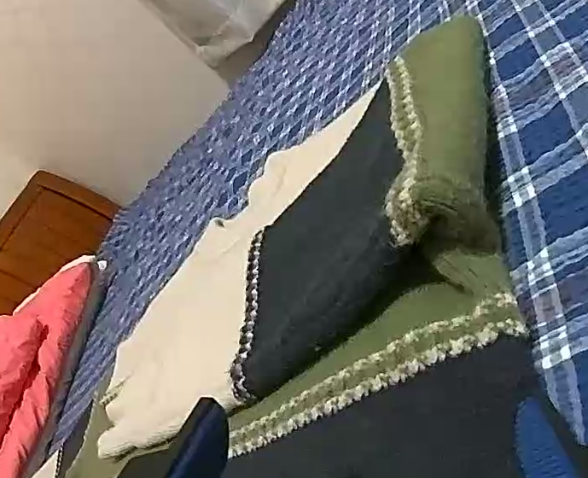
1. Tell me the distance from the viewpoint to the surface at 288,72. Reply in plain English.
Approximately 687 millimetres.
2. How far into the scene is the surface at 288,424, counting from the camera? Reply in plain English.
That's 201 millimetres.
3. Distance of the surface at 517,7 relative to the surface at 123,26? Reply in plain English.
Just about 1294 millimetres.
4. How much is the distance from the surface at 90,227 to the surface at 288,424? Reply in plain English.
Somewhere around 1592 millimetres.
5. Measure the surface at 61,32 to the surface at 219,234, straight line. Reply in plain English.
1237 millimetres or so.
